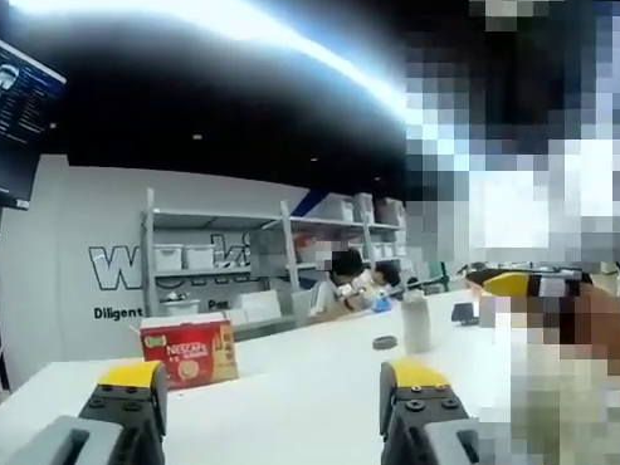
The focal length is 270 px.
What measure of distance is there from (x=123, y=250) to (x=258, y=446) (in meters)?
2.66

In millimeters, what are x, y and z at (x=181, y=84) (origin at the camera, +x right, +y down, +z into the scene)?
(-1025, -1255, 1775)

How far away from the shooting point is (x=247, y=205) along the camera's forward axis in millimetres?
3408

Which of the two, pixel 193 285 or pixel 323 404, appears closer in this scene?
pixel 323 404

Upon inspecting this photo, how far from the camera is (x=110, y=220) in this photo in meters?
2.18

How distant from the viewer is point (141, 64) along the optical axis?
1.41 meters

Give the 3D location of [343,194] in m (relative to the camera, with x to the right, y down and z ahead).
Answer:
(0.594, -0.666, 4.575)

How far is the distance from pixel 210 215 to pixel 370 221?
2.62 m

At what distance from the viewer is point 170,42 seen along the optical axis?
1.34 m

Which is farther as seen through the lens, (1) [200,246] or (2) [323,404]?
(1) [200,246]

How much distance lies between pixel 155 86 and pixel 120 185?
4.134 feet

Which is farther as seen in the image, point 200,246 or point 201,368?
point 200,246

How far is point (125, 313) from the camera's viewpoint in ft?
6.78

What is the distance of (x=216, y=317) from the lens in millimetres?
662

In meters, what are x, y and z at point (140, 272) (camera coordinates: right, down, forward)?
(-1.719, 0.392, 2.285)

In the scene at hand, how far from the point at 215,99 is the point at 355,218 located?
107.85 inches

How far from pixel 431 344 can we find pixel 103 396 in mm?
776

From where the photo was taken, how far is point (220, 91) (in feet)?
6.53

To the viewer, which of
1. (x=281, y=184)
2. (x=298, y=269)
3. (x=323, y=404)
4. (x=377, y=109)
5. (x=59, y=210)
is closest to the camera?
(x=323, y=404)

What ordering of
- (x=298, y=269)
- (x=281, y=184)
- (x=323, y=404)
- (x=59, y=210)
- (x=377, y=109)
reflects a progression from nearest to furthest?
1. (x=323, y=404)
2. (x=59, y=210)
3. (x=377, y=109)
4. (x=298, y=269)
5. (x=281, y=184)

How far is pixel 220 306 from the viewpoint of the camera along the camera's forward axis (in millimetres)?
2785

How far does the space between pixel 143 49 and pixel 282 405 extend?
220.6cm

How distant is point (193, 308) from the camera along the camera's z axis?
6.740ft
